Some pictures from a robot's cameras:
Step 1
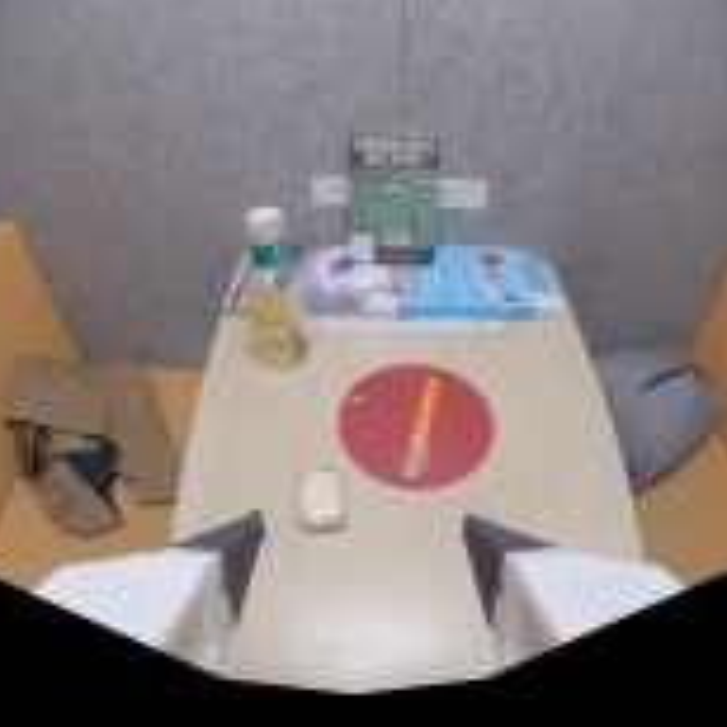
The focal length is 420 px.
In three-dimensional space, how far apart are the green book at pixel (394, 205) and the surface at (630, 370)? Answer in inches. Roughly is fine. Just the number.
22

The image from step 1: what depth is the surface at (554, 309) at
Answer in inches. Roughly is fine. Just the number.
23

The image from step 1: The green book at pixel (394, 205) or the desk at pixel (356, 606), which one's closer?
desk

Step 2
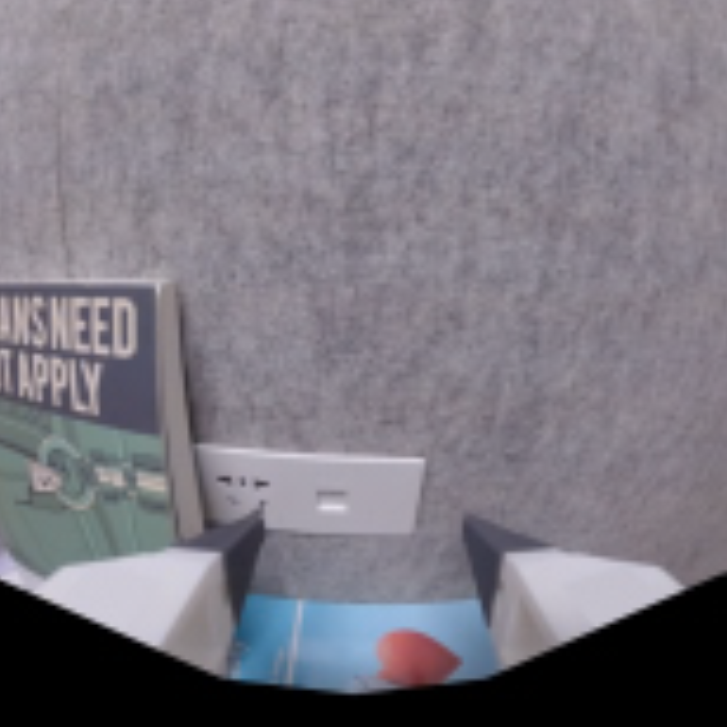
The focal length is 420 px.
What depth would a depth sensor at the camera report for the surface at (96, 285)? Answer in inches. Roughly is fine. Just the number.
5

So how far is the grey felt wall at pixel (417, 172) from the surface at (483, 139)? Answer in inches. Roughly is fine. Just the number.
1

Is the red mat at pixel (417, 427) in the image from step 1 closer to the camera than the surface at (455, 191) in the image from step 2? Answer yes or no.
no

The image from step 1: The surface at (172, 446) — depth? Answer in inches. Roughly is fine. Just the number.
30

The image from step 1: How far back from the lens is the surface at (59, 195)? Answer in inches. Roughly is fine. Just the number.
25

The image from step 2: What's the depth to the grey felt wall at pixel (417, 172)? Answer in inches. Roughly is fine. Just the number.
5

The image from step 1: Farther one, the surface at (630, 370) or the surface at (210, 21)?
surface at (630, 370)

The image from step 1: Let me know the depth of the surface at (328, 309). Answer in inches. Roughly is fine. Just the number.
23

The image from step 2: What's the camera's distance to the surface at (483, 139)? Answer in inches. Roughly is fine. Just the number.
4

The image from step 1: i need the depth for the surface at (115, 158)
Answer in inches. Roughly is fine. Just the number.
23

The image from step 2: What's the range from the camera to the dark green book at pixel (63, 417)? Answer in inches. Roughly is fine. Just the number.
5

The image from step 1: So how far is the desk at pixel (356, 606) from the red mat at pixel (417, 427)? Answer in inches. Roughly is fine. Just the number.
8

